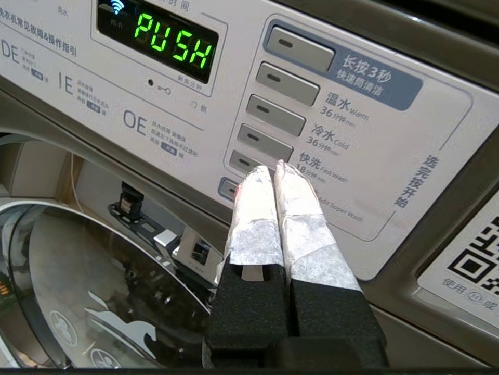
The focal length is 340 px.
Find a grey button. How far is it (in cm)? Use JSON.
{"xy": [298, 48], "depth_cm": 14.5}
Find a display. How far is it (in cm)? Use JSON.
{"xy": [138, 24], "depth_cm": 17.4}
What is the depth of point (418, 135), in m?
0.140
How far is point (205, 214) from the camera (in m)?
0.212
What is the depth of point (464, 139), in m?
0.134
